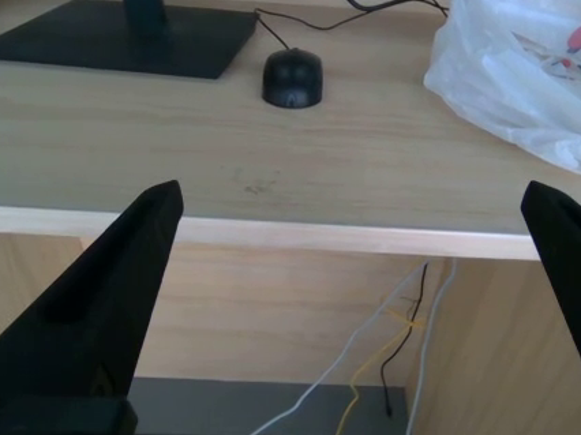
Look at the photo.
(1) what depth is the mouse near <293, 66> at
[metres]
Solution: About 0.34 metres
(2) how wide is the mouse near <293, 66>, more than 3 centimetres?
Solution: Yes
